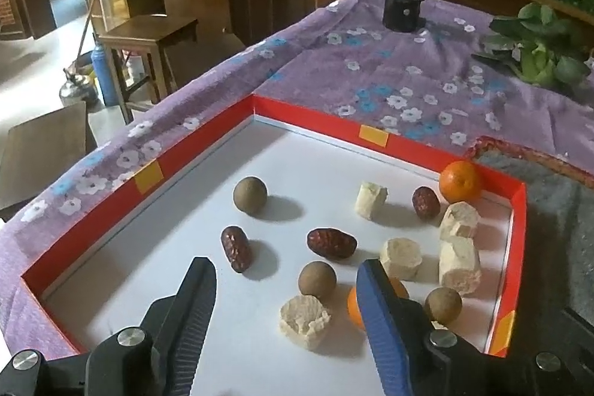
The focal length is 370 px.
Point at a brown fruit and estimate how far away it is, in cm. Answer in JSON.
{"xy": [334, 245], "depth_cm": 21.9}
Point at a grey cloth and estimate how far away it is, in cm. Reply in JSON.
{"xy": [580, 234], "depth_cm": 24.3}
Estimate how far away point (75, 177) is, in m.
0.292
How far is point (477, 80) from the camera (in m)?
0.433
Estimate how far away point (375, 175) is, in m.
0.294
